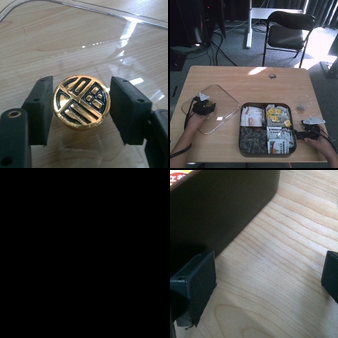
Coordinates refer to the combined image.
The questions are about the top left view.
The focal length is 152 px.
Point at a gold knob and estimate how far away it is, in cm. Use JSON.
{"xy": [81, 102], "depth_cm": 8.3}
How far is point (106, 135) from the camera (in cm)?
10.8
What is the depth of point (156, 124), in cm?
6.3
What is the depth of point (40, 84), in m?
0.090
